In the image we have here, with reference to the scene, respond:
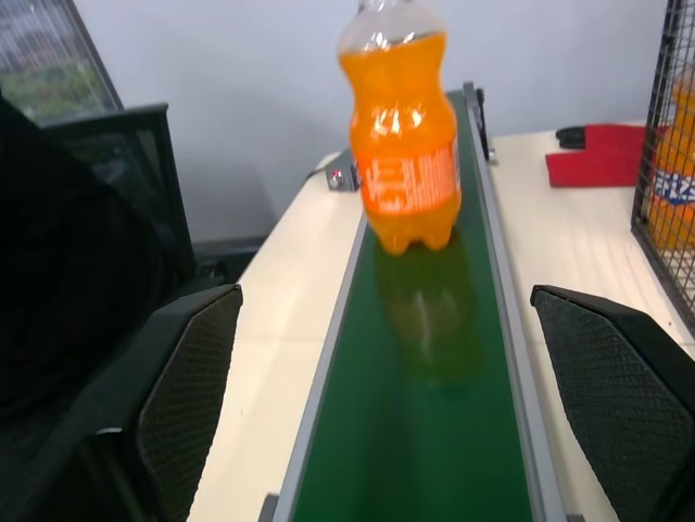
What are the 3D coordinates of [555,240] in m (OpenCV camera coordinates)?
(0.180, -0.019, 0.369)

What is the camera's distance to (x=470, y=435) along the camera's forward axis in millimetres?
154

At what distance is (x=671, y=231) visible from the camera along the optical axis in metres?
0.32

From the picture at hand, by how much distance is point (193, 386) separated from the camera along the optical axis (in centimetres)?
7.1

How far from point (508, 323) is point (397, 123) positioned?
0.403ft

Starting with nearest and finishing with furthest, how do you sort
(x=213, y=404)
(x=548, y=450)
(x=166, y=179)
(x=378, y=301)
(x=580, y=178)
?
(x=213, y=404), (x=548, y=450), (x=378, y=301), (x=580, y=178), (x=166, y=179)

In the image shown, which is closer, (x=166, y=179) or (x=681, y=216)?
(x=681, y=216)

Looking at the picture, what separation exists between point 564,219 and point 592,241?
0.141 ft

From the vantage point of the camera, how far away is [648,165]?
0.33 m

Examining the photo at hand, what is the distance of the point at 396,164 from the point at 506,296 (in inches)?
3.69

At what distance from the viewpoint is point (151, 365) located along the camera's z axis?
6.2cm

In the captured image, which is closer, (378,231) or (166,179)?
(378,231)

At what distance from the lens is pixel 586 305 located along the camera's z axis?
0.266 feet

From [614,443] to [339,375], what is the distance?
0.13 meters

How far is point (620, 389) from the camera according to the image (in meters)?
0.07

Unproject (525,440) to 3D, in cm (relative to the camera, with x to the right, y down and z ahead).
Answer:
(6.2, 6.2, 14.9)

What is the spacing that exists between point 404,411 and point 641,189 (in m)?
0.30

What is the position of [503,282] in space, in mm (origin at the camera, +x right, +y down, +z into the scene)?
(82, 10, 224)

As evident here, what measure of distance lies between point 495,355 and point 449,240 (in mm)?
102

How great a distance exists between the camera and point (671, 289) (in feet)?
0.95

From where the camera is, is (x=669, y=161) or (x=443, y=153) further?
(x=669, y=161)

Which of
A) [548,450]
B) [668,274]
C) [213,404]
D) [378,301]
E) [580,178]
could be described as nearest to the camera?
[213,404]

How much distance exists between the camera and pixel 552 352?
0.09 metres
